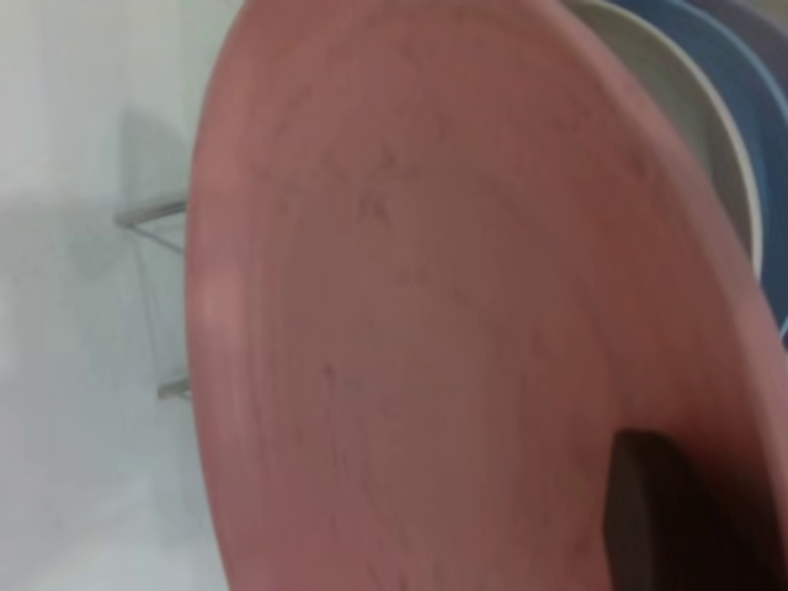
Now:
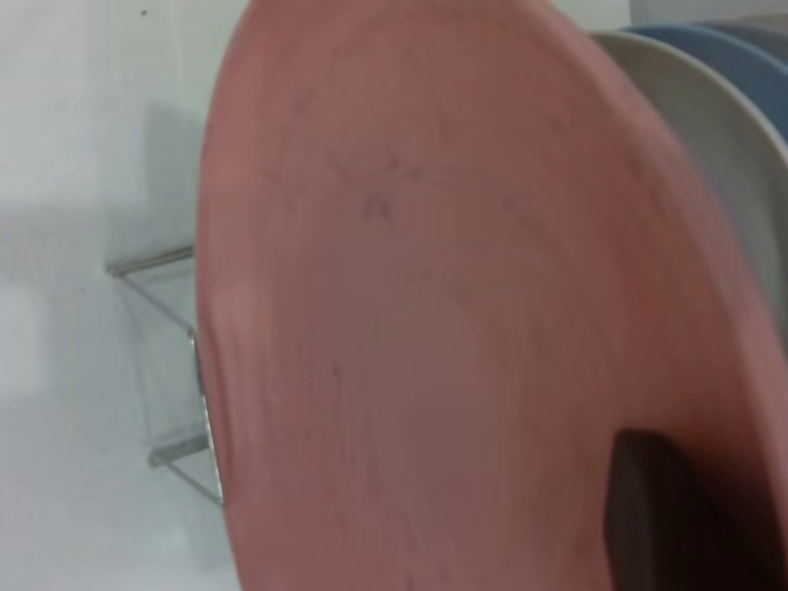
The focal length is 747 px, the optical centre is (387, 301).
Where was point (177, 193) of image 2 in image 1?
[179, 151]
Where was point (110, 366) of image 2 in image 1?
[120, 307]
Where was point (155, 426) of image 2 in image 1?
[162, 362]
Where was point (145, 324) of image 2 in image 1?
[151, 270]
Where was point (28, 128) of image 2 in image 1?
[44, 89]
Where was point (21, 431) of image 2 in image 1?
[42, 364]
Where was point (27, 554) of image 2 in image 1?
[48, 475]
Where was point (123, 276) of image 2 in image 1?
[132, 226]
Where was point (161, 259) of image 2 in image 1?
[165, 210]
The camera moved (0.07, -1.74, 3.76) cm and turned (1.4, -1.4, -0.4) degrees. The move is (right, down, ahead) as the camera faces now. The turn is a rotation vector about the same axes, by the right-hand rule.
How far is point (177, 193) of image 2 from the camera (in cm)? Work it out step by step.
Match in image 1: (179, 151)
Lens distortion: small
Corrected for the turn = (179, 151) rotated by (-1.4, 1.4, 0.4) degrees = (200, 169)
Parallax in y = 169 − 193 = -24 px
Pixels from centre = 169 − 301 = -132 px
Depth = (focal length × move down − pixels from centre × move ahead) / parallax = (747 × (-1.74) − (-132) × 3.76) / (-24) = (-1299.78 − (-496.32)) / (-24) = -803.46 / (-24) = 33.5 cm
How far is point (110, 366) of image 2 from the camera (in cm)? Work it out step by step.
Match in image 1: (120, 307)
Lens distortion: small
Corrected for the turn = (120, 307) rotated by (-1.4, 1.4, 0.4) degrees = (140, 323)
Parallax in y = 323 − 366 = -43 px
Pixels from centre = 323 − 301 = 22 px
Depth = (focal length × move down − pixels from centre × move ahead) / parallax = (747 × (-1.74) − 22 × 3.76) / (-43) = (-1299.78 − 82.72) / (-43) = -1382.5 / (-43) = 32.2 cm
